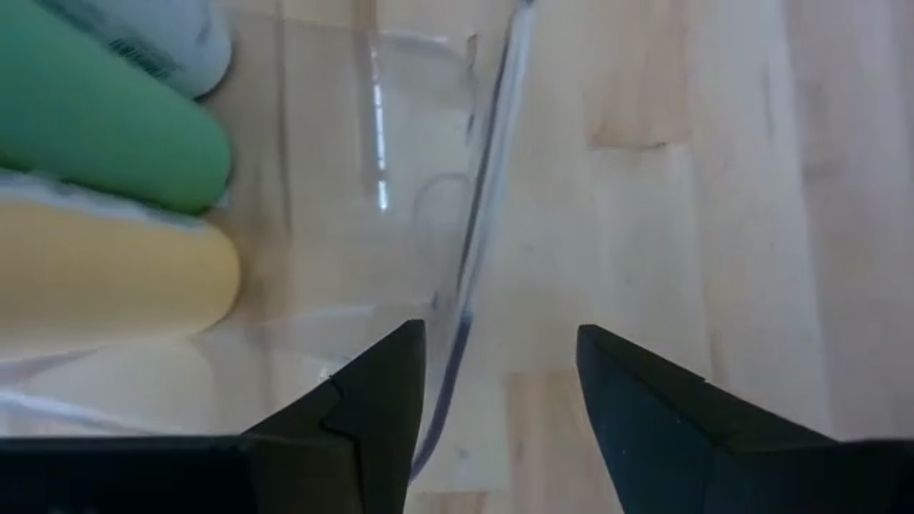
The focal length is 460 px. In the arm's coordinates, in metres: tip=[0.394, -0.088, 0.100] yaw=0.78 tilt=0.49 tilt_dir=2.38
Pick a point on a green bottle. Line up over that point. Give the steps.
Green bottle: at (100, 129)
Where the gripper would land: (489, 336)
Offset right in the image ≈ -0.111 m
Offset up in the image ≈ 0.060 m
Image right, in the arm's axes = (cos(yaw), sin(yaw)) = (cos(0.78), sin(0.78)) = (0.711, 0.703)
Image up, in the arm's axes = (-sin(yaw), cos(yaw)) = (-0.703, 0.711)
Move = offset right * image right + offset up * image up = -0.111 * (0.711, 0.703) + 0.060 * (-0.703, 0.711) = (-0.121, -0.035) m
New position = tip + move = (0.394, -0.088) + (-0.121, -0.035) = (0.273, -0.123) m
Distance to move = sqrt((-0.121)^2 + (-0.035)^2) = 0.126 m
Lined up already (within 0.02 m)? 0.126 >= 0.02, so no
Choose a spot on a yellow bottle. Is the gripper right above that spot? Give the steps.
Yellow bottle: at (122, 270)
Where the gripper would land: (489, 336)
Offset right in the image ≈ -0.107 m
Offset up in the image ≈ 0.020 m
Image right, in the arm's axes = (cos(yaw), sin(yaw)) = (cos(0.78), sin(0.78)) = (0.711, 0.703)
Image up, in the arm's axes = (-sin(yaw), cos(yaw)) = (-0.703, 0.711)
Move = offset right * image right + offset up * image up = -0.107 * (0.711, 0.703) + 0.020 * (-0.703, 0.711) = (-0.090, -0.061) m
New position = tip + move = (0.394, -0.088) + (-0.090, -0.061) = (0.304, -0.149) m
Distance to move = sqrt((-0.090)^2 + (-0.061)^2) = 0.109 m
Lined up (within 0.02 m)? 0.109 >= 0.02, so no
